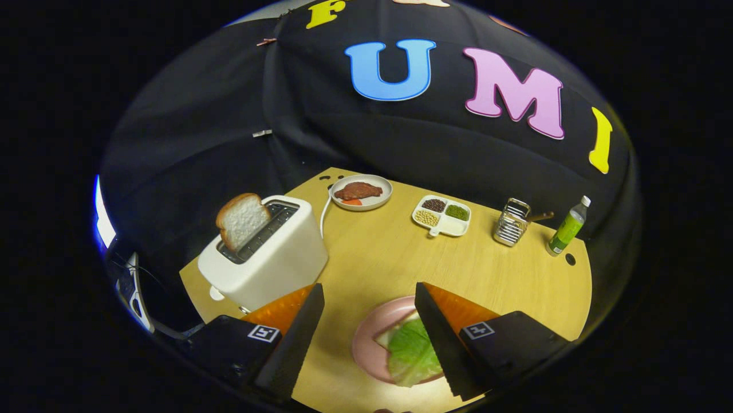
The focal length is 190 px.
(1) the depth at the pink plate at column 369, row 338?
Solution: The pink plate at column 369, row 338 sits about 0.231 meters away.
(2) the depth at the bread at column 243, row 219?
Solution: The bread at column 243, row 219 sits about 0.231 meters away.
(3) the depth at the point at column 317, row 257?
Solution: The point at column 317, row 257 sits about 0.330 meters away.
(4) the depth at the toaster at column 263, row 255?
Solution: The toaster at column 263, row 255 sits about 0.204 meters away.
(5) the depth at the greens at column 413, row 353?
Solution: The greens at column 413, row 353 sits about 0.200 meters away.
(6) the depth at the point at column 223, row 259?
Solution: The point at column 223, row 259 sits about 0.190 meters away.
